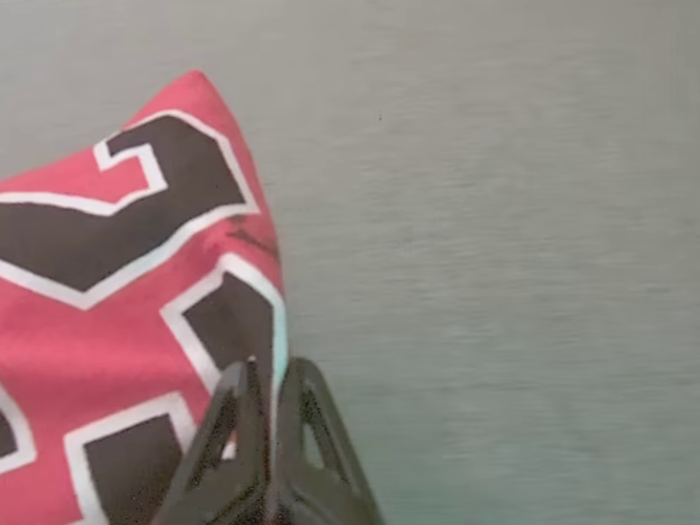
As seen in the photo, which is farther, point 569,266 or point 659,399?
point 569,266

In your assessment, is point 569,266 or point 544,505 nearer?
point 544,505

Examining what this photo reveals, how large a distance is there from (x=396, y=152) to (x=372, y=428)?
106 millimetres

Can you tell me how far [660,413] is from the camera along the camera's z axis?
188mm

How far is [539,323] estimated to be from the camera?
20.4 cm

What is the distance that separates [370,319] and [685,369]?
0.276 ft

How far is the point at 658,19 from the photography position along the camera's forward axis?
1.030 feet

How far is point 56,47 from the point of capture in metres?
0.304

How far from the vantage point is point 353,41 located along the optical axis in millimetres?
300

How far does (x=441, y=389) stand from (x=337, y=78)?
142mm

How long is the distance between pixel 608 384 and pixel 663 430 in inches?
0.67

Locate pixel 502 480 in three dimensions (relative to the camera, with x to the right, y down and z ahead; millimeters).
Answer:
(37, 54, 174)

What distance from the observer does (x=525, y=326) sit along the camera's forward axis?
0.668ft

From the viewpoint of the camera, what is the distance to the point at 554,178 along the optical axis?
24.3cm

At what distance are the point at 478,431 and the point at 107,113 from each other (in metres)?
0.183

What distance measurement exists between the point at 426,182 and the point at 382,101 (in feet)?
0.155

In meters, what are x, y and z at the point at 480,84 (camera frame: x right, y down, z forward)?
(0.048, -0.066, 0.277)

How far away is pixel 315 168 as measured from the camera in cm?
24.4

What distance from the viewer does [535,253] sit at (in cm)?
22.1

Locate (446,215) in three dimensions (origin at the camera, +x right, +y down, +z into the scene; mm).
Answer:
(30, -15, 230)
